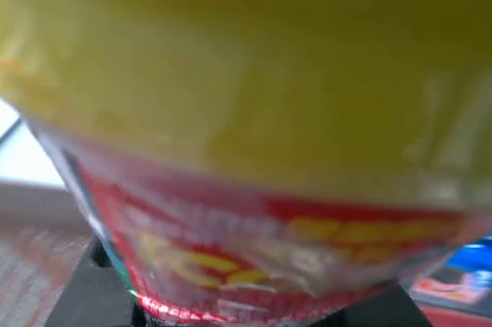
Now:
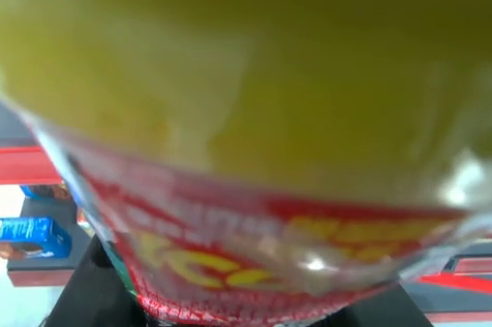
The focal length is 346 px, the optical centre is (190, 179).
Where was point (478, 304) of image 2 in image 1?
out of view
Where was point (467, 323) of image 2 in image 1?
out of view
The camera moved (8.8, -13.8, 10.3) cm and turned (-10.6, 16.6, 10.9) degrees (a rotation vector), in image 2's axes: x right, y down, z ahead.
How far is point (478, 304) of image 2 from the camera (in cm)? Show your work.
Match in image 1: out of view, so can't triangulate
Estimated depth ~ 95.7 cm
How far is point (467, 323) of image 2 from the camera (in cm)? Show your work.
Match in image 1: out of view, so can't triangulate
Estimated depth ~ 101.1 cm
